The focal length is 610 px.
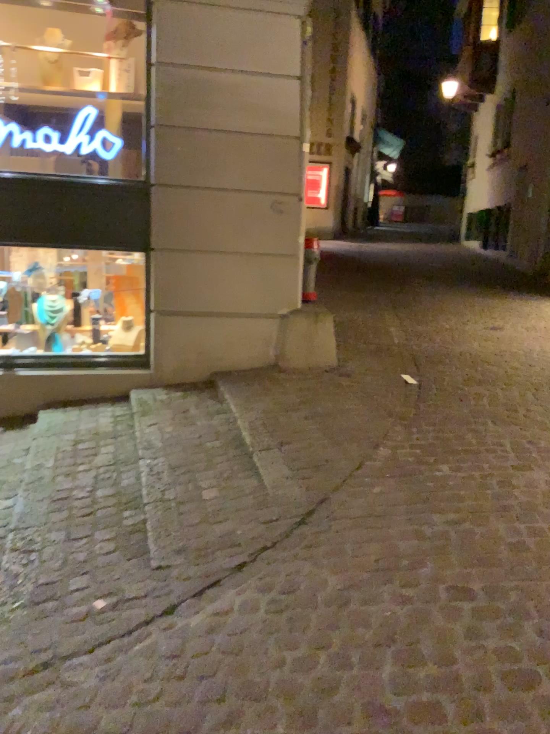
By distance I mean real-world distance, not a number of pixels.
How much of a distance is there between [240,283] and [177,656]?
3210 mm

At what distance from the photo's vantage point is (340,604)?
2.15 m

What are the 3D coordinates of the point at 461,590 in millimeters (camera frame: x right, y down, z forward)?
(664, 821, 2160)

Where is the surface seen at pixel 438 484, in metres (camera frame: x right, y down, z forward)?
(0.81, 0.62, 2.99)

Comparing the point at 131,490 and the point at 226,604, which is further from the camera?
the point at 131,490

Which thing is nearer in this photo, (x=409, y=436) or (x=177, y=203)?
(x=409, y=436)

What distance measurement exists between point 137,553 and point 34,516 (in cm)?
72

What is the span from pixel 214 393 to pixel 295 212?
155cm

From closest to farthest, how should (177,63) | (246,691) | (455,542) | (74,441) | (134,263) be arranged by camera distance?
(246,691) < (455,542) < (74,441) < (177,63) < (134,263)

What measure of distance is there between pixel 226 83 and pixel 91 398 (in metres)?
2.55

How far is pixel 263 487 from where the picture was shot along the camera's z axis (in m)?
3.10

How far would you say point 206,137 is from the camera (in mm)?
4508

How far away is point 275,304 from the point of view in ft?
16.0

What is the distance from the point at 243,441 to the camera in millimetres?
3619

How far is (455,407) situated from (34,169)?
3.41m

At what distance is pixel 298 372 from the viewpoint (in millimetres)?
4688

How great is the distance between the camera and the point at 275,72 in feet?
14.8

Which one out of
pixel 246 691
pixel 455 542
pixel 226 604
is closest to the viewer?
pixel 246 691

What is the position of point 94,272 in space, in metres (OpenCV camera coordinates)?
(-1.40, -0.67, 4.74)

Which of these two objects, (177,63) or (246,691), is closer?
(246,691)

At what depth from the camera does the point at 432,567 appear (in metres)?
2.32

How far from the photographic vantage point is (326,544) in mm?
2564

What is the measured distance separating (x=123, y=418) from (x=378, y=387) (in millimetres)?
1812
